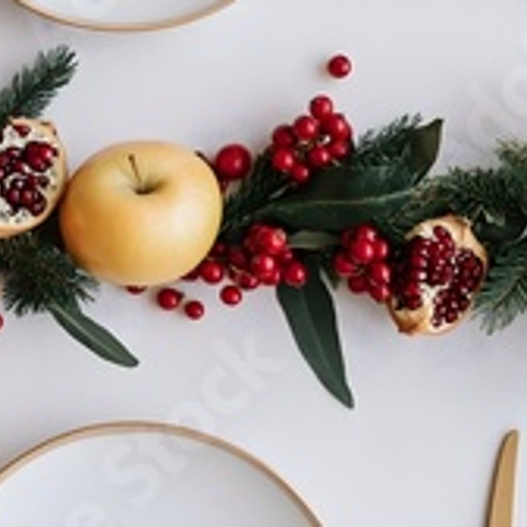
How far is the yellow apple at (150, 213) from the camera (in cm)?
106.7
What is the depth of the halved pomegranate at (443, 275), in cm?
112.0
